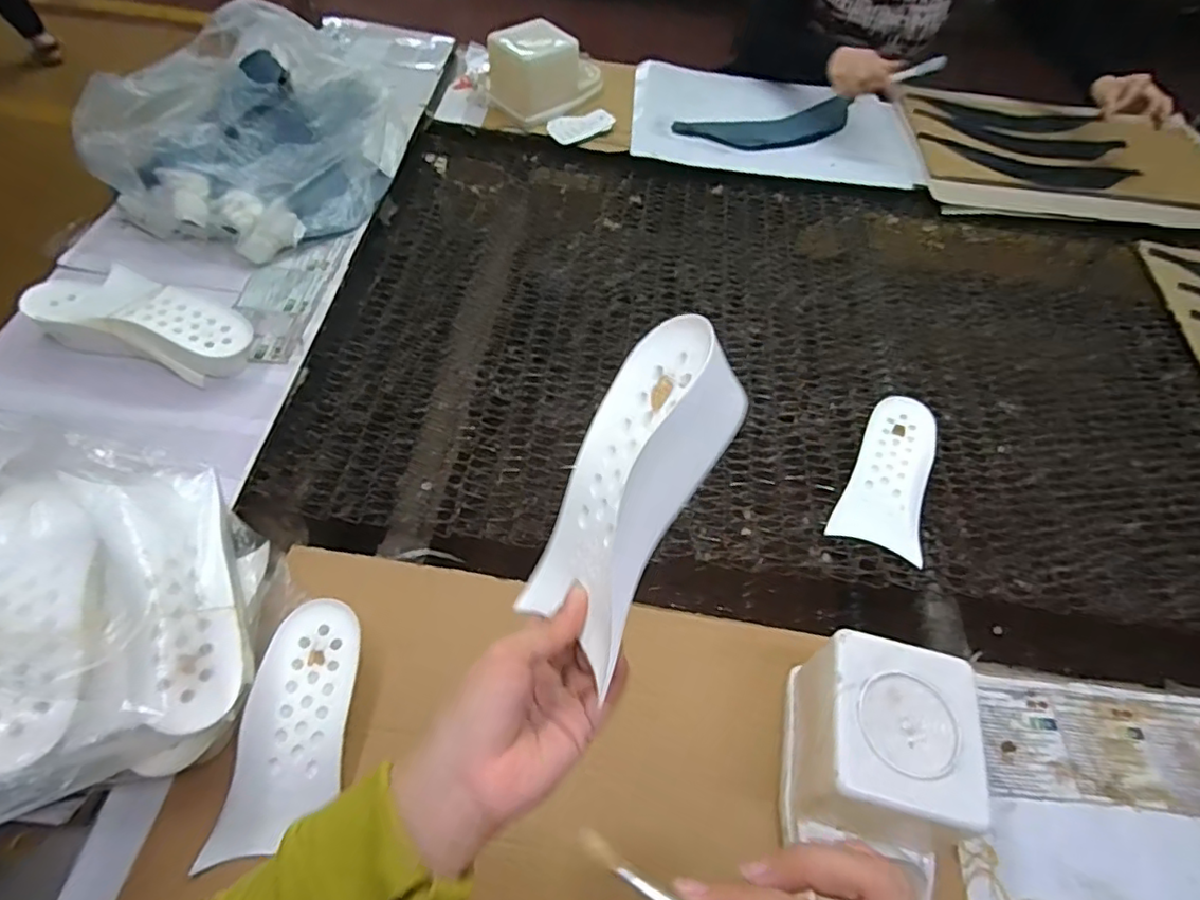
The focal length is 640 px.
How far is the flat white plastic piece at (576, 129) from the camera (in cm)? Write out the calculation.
Endpoints: (547, 134), (616, 121)
True span ≈ 11.1 cm
Apparent span = √((616 − 547)² + (134 − 121)²) = 70 px
Distance from the camera = focal length × true span ÷ apparent span = 640 × 11.1 ÷ 70 = 101.5 cm
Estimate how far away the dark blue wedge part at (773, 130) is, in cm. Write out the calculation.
Endpoints: (671, 131), (851, 101)
True span ≈ 30.0 cm
Apparent span = √((851 − 671)² + (131 − 101)²) = 182 px
Distance from the camera = focal length × true span ÷ apparent span = 640 × 30.0 ÷ 182 = 105.5 cm
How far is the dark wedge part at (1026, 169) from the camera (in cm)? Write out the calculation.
Endpoints: (918, 138), (1135, 176)
True span ≈ 35.8 cm
Apparent span = √((1135 − 918)² + (176 − 138)²) = 220 px
Distance from the camera = focal length × true span ÷ apparent span = 640 × 35.8 ÷ 220 = 104.1 cm
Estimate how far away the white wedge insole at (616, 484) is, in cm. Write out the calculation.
Endpoints: (700, 314), (547, 617)
True span ≈ 17.2 cm
Apparent span = √((700 − 547)² + (617 − 314)²) = 339 px
Distance from the camera = focal length × true span ÷ apparent span = 640 × 17.2 ÷ 339 = 32.5 cm
